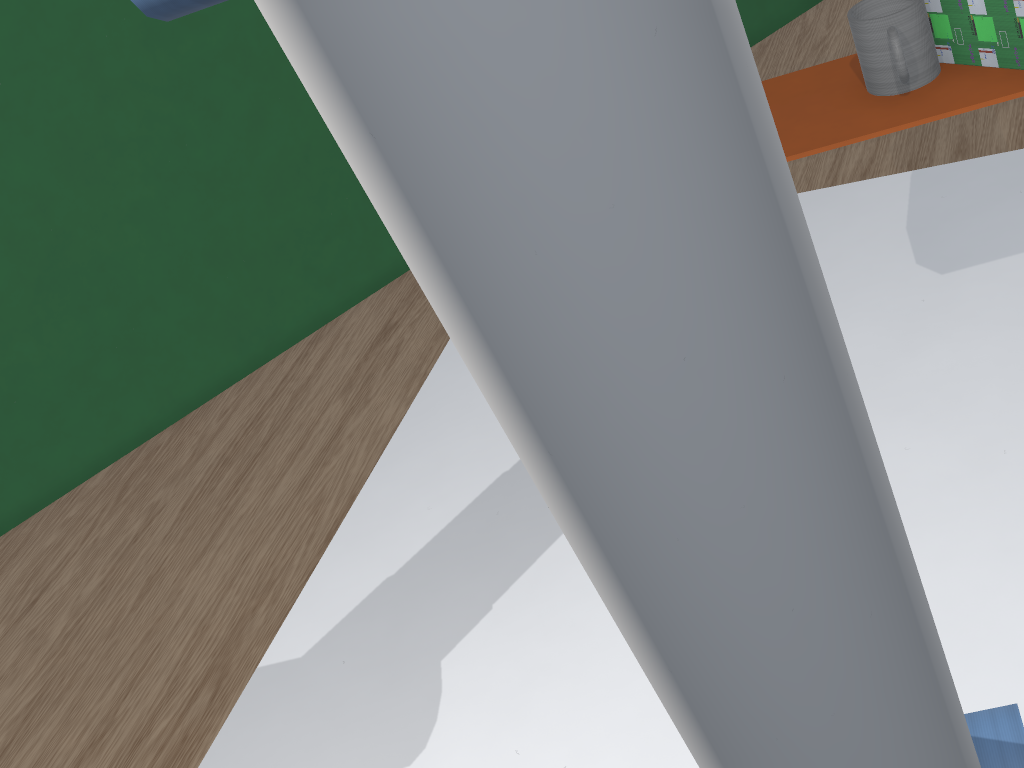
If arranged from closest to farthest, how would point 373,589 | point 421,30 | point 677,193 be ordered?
point 421,30 → point 677,193 → point 373,589

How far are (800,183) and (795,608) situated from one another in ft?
10.095

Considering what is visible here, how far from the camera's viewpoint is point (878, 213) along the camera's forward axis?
107.8 centimetres

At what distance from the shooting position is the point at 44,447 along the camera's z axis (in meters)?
3.177

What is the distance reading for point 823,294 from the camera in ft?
0.730

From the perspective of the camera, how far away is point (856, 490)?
0.237 m

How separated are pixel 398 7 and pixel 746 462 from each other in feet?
0.282

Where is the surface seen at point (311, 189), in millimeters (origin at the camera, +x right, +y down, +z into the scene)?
(-431, -419, 3399)

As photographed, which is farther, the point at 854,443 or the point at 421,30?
the point at 854,443

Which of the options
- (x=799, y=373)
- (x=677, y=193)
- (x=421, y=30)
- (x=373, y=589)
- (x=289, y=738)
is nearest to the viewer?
(x=421, y=30)

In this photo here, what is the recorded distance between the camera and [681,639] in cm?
24.7

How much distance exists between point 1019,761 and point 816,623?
0.117 m

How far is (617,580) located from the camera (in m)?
0.241

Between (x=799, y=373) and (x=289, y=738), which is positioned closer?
(x=799, y=373)

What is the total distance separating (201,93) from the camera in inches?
126.47

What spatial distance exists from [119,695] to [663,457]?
2445mm

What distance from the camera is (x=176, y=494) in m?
3.046

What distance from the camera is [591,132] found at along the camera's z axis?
0.568 ft

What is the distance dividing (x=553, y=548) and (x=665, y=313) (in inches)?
27.16

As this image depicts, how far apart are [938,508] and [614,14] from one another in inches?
25.94

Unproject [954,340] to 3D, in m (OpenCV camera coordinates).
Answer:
(0.255, -0.025, 0.910)

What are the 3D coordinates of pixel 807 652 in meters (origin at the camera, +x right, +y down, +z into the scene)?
(0.046, 0.042, 0.247)

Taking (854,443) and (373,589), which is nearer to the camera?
(854,443)
